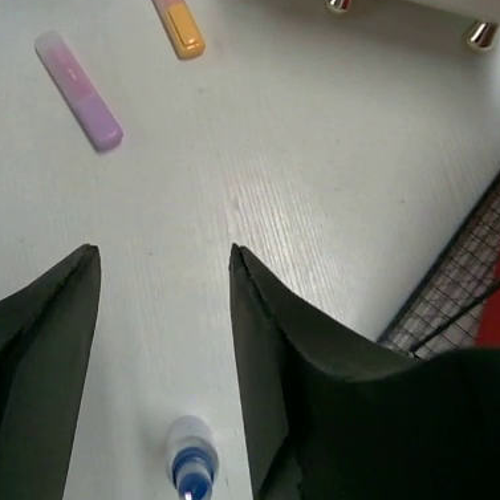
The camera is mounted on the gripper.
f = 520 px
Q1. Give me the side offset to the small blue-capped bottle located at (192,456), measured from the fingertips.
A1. Around 1.0cm right.

